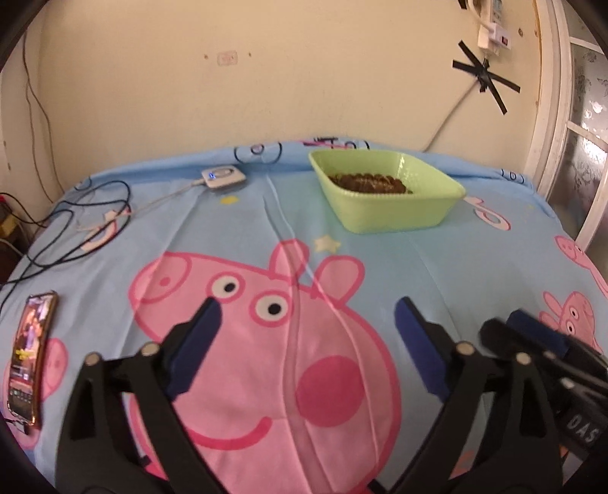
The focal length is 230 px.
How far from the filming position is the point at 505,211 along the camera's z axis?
0.312m

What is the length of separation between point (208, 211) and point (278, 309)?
17.6 cm

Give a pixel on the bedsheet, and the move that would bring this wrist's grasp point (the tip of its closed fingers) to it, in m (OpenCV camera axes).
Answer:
(436, 266), offset (0.130, -0.010, 0.077)

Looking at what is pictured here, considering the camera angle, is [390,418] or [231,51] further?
[231,51]

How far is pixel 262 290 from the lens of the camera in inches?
7.29

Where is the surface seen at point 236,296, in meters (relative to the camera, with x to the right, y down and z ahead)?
(-0.056, 0.044, 0.180)

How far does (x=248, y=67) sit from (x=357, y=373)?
16.96 inches

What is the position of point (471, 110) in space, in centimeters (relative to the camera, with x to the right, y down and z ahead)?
(34.9, -27.8, 34.7)

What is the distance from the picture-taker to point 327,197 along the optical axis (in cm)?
28.0

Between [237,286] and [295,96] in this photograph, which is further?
[295,96]

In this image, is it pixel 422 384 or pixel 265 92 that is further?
pixel 265 92

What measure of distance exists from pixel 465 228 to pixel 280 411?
0.974 feet

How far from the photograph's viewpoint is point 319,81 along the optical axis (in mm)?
329

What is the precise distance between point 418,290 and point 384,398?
10.1 cm

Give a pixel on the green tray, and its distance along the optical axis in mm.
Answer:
[399,212], 225 mm

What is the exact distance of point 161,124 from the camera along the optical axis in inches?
13.36

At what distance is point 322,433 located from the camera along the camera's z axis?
0.099 m

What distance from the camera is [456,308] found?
0.165m

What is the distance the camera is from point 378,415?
107 mm
